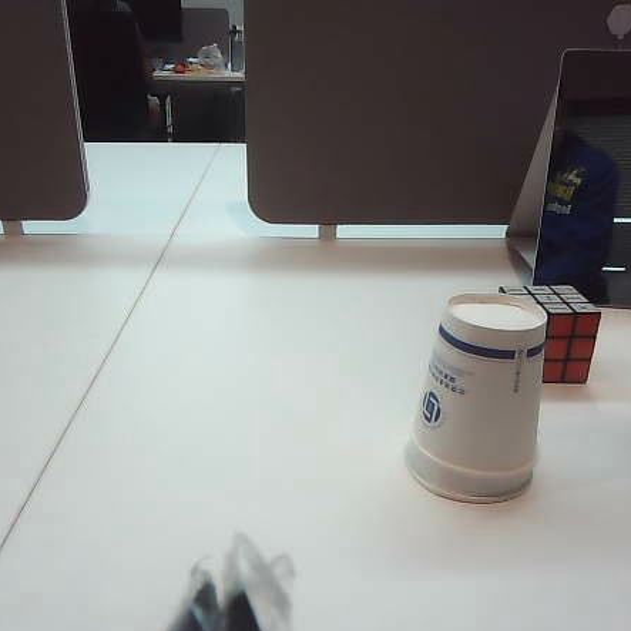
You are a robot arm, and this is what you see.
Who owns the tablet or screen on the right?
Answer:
Can't tell from the photo
How far is it from the fingertips to the cup at x=476, y=396 (inches)? Round it.
Answer:
It's 11 inches.
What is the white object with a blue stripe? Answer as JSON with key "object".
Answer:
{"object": "paper cup"}
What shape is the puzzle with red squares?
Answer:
A cube
